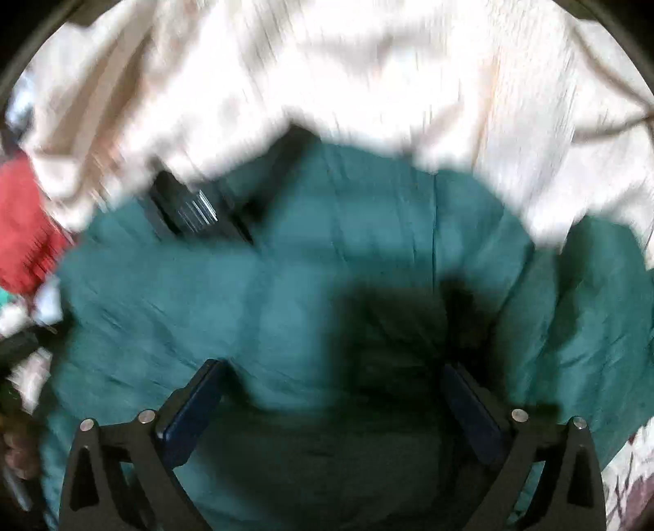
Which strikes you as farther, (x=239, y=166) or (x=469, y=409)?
(x=239, y=166)

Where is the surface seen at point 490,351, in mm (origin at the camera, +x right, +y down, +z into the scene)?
(80, 31, 104)

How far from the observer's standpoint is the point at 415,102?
0.476 ft

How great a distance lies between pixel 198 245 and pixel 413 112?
0.18 m

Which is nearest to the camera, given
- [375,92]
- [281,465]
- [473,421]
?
[473,421]

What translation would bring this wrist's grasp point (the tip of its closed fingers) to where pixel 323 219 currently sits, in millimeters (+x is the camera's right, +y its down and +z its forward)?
(-4, -75, 8)

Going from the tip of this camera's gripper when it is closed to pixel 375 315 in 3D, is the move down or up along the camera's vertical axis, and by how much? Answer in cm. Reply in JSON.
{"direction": "up", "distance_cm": 2.3}

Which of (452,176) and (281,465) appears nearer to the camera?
(281,465)

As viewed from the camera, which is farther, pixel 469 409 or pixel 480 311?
pixel 480 311

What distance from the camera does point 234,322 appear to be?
130 mm

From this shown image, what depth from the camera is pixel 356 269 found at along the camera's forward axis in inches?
5.13

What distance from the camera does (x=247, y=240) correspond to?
144 mm

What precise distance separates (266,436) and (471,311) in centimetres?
12.0

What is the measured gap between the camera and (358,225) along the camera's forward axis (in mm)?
134

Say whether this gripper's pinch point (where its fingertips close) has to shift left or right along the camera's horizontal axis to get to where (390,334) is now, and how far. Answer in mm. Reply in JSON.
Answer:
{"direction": "right", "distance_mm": 28}

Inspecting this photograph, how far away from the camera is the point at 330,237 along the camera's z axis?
135 mm

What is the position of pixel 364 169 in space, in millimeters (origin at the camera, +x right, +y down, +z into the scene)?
(21, -71, 138)

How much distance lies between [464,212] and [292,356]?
0.12m

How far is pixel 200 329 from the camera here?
0.13 metres

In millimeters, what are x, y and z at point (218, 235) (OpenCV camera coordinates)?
(-71, -35, 149)

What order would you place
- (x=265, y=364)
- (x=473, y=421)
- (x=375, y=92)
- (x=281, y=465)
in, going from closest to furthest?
(x=473, y=421), (x=281, y=465), (x=265, y=364), (x=375, y=92)

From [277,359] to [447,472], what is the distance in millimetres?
102

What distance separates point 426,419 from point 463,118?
20.5 centimetres

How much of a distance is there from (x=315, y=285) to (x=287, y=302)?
0.66 inches

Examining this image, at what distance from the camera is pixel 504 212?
121 mm

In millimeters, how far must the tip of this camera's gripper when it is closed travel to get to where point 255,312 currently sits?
47

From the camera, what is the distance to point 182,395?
7.6 centimetres
